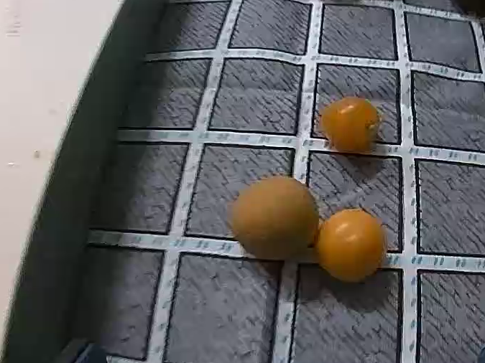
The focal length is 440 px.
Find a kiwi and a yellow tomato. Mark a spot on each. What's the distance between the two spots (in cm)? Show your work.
Kiwi: at (274, 217), depth: about 12.9 cm
Yellow tomato: at (350, 243), depth: about 12.9 cm
Difference across the image: about 2.3 cm
Depth difference = 12.9 - 12.9 = 0.0 cm
Total distance = sqrt(difference across the image^2 + depth difference^2) = sqrt(2.3^2 + 0.0^2) = 2.3 cm
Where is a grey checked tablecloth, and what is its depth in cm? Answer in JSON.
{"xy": [357, 335], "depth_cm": 13.3}
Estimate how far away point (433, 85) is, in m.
0.17
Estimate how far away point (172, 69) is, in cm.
17.8
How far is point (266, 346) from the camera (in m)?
0.13
